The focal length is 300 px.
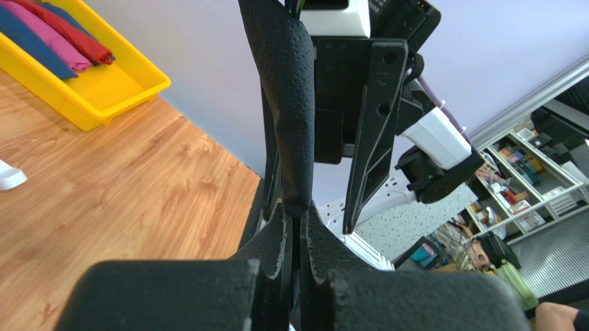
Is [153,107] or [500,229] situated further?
[500,229]

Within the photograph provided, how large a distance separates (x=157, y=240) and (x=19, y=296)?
18.0cm

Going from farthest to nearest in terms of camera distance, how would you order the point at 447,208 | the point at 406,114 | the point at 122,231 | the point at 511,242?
the point at 511,242 > the point at 447,208 > the point at 122,231 > the point at 406,114

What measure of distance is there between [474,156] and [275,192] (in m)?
0.408

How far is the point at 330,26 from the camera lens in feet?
0.651

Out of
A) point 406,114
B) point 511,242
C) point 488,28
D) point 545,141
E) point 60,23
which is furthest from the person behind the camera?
point 545,141

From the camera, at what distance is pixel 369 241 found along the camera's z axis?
2.743m

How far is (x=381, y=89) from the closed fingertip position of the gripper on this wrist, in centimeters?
9.8

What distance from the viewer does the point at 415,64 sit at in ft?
0.954

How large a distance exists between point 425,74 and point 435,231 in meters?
3.520

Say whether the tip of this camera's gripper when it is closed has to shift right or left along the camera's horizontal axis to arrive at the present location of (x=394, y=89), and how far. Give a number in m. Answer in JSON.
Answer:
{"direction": "right", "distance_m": 0.062}

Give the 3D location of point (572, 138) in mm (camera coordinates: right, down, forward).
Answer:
(3704, -402, 3997)

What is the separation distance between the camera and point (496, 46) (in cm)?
67.8

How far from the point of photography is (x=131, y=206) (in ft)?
1.626

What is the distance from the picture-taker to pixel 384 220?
266.8cm

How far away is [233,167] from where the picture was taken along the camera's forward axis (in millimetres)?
774

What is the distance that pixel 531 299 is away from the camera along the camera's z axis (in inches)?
128.99

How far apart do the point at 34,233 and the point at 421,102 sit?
498mm

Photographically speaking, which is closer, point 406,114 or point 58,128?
point 406,114

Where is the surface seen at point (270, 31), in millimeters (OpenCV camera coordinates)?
(-8, -41, 88)

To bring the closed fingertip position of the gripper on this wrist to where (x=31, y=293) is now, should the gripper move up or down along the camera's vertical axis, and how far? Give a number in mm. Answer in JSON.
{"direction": "down", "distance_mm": 125}

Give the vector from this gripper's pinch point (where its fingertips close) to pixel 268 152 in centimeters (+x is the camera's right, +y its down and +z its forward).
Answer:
(-1.9, -3.0, 5.1)

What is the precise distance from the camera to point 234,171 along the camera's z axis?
2.514ft

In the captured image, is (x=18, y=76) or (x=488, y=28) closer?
(x=18, y=76)

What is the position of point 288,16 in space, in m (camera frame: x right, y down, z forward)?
(-0.003, -0.044, 0.087)

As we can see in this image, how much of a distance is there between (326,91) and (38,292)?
1.312 feet

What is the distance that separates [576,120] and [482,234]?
206.3cm
